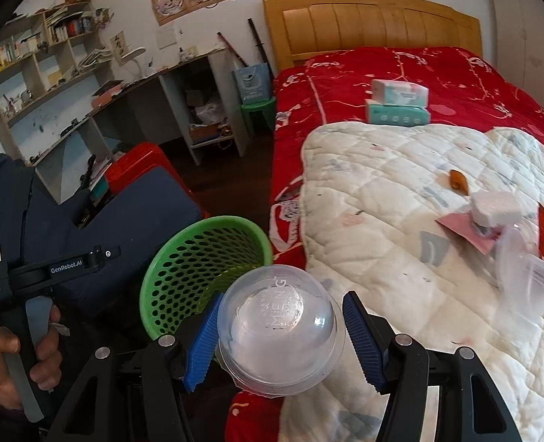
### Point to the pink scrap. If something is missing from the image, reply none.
(461, 231)

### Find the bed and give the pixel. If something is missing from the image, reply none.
(397, 244)

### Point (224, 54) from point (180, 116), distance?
I'd say 54.0 centimetres.

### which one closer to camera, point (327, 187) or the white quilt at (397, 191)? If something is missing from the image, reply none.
The white quilt at (397, 191), it seems.

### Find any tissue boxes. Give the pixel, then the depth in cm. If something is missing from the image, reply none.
(397, 100), 42.8 centimetres

